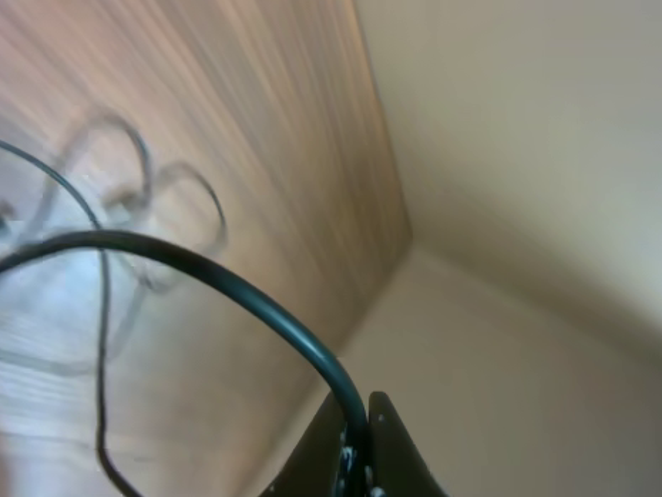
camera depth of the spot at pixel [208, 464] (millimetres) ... 816
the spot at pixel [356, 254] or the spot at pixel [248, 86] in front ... spot at pixel [248, 86]
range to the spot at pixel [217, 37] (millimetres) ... 464
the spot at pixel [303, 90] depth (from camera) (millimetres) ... 594
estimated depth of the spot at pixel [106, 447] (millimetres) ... 594
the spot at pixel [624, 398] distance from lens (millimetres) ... 869
